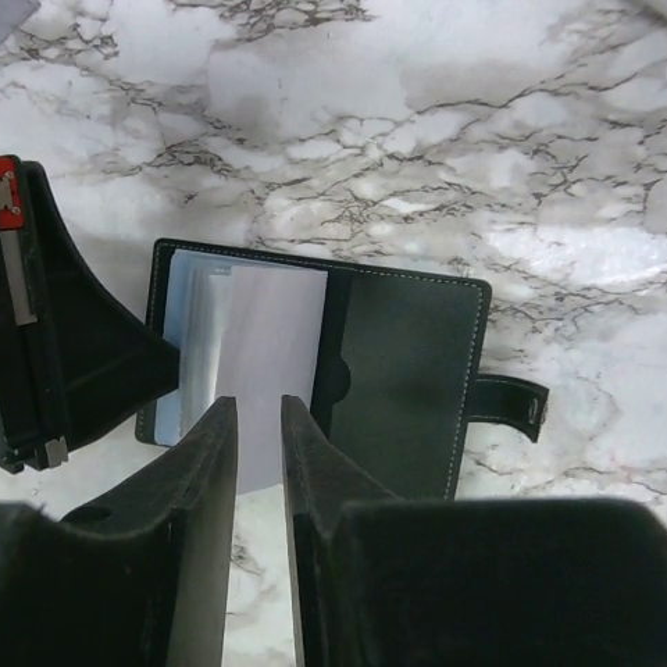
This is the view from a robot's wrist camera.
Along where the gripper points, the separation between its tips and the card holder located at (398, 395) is 5.3 cm.
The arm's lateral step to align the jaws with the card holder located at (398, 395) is 5.8 cm to the right.
